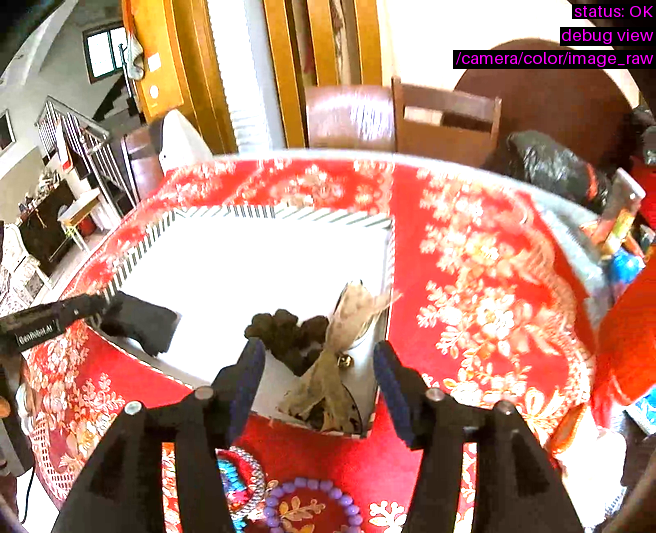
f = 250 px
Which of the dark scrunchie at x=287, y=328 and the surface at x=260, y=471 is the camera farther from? Probably the dark scrunchie at x=287, y=328.
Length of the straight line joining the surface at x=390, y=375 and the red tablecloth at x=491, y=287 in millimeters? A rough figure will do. About 224 millimetres, straight-line.
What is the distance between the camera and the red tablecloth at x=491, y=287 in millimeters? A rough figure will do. Somewhere near 234 millimetres.
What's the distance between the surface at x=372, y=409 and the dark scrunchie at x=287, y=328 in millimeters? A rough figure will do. Straight line: 98 millimetres.
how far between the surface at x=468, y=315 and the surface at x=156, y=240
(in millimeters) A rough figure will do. About 421 millimetres.
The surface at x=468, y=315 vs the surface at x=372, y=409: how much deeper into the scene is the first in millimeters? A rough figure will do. 75 millimetres behind.
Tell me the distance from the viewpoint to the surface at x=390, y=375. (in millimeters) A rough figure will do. Estimated at 91 millimetres.
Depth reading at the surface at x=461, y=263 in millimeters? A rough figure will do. About 264 millimetres.
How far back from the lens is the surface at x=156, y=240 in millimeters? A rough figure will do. Maybe 322 millimetres.
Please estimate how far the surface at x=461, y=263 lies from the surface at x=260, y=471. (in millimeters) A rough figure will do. It's about 295 millimetres.
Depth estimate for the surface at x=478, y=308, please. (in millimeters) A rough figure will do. Around 221 millimetres.
